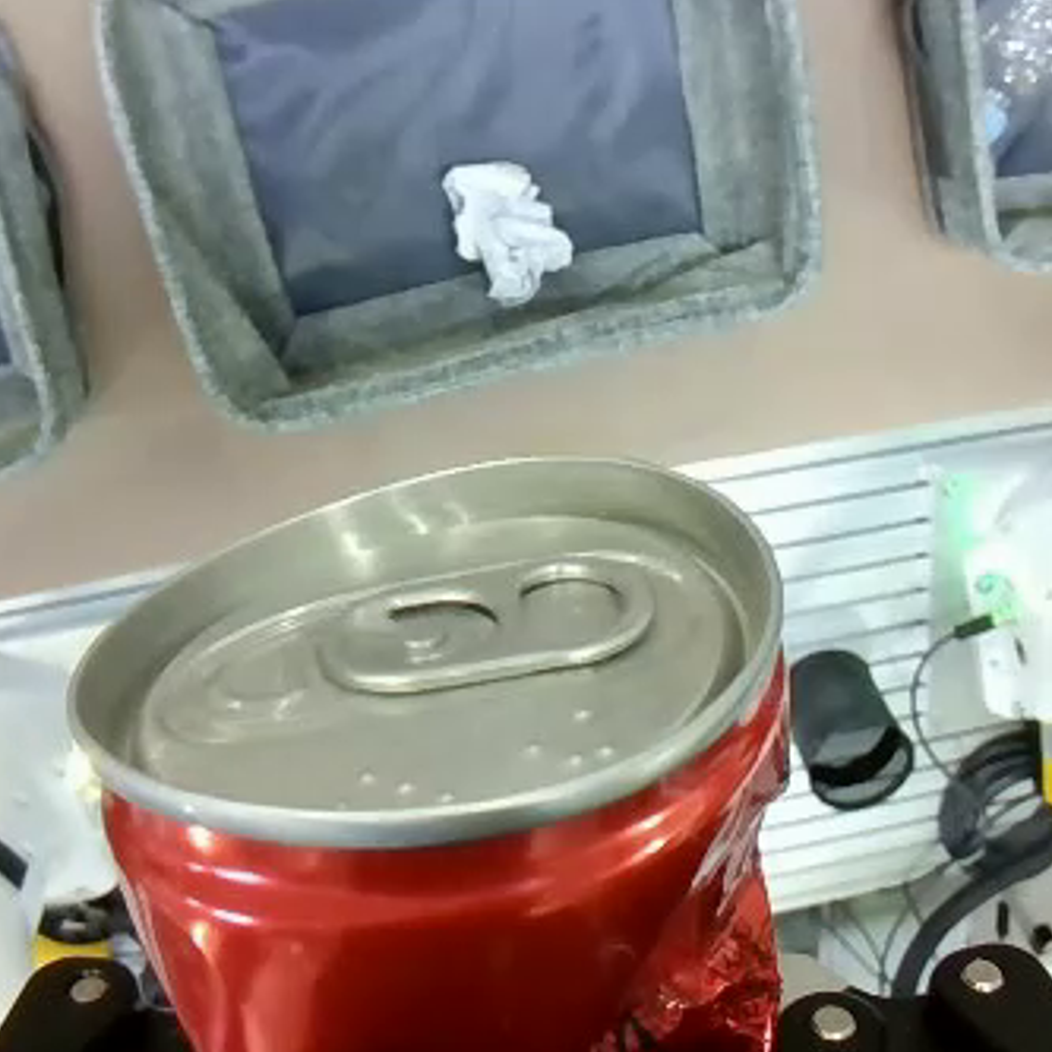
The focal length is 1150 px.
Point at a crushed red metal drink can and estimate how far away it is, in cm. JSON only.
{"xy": [497, 826], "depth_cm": 8.9}
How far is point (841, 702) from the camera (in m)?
0.82
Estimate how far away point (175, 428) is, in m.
0.59
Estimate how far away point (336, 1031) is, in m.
0.09
